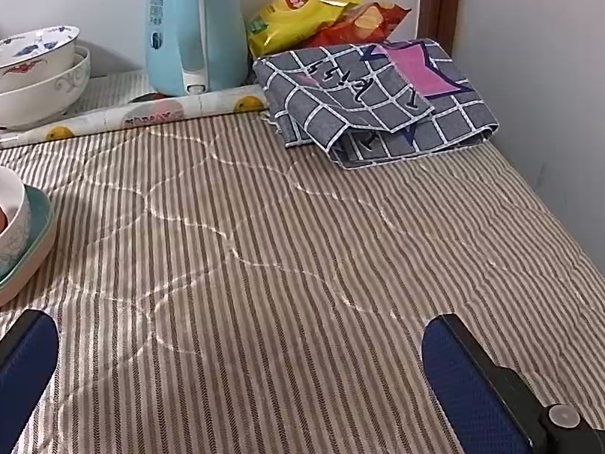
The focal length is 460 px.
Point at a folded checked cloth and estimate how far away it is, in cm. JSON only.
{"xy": [375, 100], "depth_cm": 53.8}
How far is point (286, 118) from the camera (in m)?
0.533
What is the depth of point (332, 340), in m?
0.332
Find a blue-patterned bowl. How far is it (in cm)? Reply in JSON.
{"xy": [22, 63], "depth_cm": 51.8}
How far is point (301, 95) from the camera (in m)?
0.501
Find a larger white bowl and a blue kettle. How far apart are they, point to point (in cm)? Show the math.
Larger white bowl: at (26, 104), depth ≈ 53.2 cm
Blue kettle: at (195, 18), depth ≈ 50.4 cm
Gap in the image plane ≈ 23.5 cm
Depth gap = 53.2 - 50.4 = 2.8 cm
Total distance = √(gap in the image plane² + depth gap²) = √(23.5² + 2.8²) = 23.7 cm
